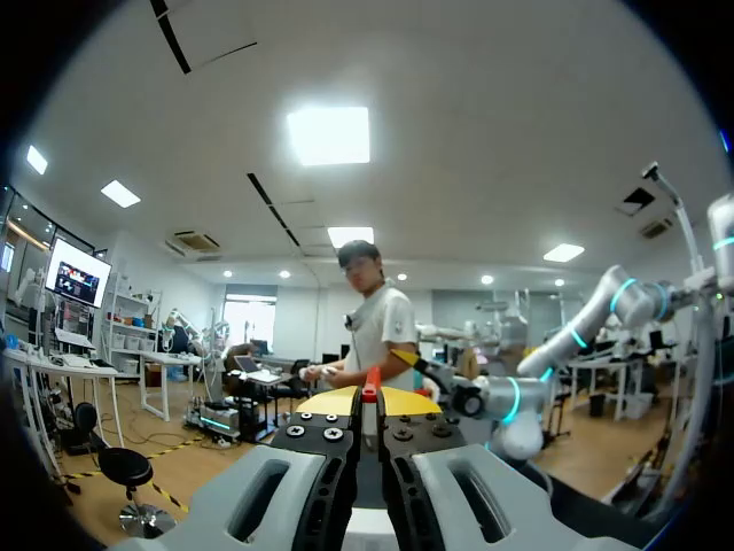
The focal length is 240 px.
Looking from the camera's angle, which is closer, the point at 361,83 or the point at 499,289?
the point at 361,83

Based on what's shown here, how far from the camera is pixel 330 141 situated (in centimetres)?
163.0

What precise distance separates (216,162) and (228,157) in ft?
0.55

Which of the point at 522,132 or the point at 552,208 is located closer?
the point at 522,132

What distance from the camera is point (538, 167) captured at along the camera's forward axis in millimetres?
1763

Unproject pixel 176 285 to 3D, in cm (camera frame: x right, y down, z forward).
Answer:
(-411.7, 3.2, 387.8)

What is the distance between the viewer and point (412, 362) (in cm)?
41.3

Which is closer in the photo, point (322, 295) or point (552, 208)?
point (552, 208)

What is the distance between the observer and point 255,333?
510.9cm

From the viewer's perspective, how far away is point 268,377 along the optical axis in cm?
223.8

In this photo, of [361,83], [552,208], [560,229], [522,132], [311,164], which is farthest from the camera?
[560,229]

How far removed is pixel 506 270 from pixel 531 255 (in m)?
0.65

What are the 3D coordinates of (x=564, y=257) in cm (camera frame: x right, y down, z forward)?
(382.2, -51.7, 370.4)

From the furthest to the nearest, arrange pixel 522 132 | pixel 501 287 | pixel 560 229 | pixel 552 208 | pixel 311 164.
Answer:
pixel 501 287
pixel 560 229
pixel 552 208
pixel 311 164
pixel 522 132

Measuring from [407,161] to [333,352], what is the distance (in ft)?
13.66

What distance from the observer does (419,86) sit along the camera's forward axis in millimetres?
1189

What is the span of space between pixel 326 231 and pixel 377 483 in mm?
3082

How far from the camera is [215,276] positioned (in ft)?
15.50

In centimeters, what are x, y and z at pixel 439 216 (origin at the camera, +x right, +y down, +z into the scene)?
(82.9, -82.9, 283.9)

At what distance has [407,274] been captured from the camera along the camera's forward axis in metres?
4.66

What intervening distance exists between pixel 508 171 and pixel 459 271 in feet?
8.86

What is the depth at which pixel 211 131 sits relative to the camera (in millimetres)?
1352

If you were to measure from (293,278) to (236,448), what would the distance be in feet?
12.12
